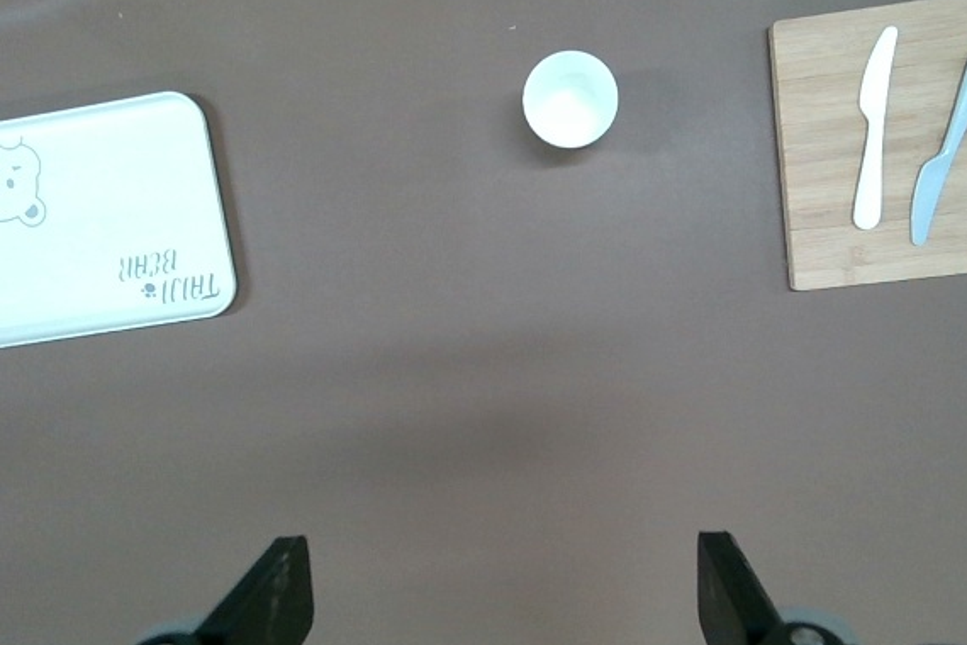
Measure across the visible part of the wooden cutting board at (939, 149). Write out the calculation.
Real size ~ 23.7 cm
Edges: (924, 1), (953, 273)
Size in pixels = sqrt((953 - 924)**2 + (273 - 1)**2) = 274 px
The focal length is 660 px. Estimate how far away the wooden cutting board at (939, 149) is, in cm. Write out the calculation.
Depth = focal length * real size / size in pixels = 660 * 23.7 / 274 = 57.1 cm
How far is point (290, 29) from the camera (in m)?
0.619
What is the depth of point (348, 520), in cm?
66.7
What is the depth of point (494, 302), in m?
0.631
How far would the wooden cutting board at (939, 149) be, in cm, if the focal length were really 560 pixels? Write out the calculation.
Depth = focal length * real size / size in pixels = 560 * 23.7 / 274 = 48.4 cm
